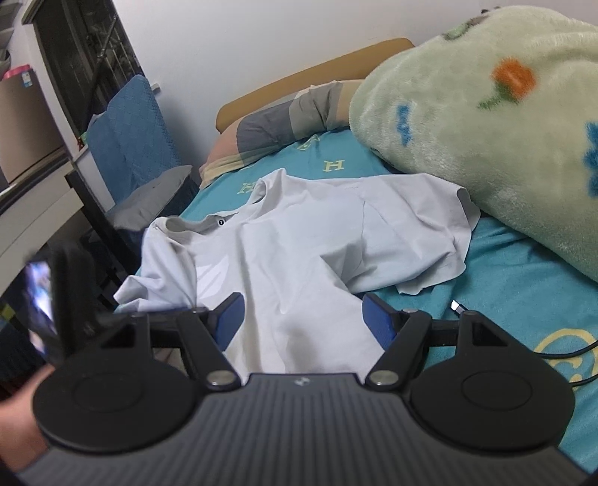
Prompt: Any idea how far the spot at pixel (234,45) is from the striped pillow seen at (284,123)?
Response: 59.0 centimetres

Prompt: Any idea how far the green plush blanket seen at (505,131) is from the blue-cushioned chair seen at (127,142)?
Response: 141.1 centimetres

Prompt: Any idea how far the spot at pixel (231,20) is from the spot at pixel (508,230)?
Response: 119.9 centimetres

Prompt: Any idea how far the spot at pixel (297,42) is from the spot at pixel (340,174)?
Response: 77.3 centimetres

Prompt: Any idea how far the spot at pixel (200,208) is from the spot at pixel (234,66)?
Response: 74.6 centimetres

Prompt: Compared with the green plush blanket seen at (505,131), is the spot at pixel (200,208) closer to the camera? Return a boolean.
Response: false

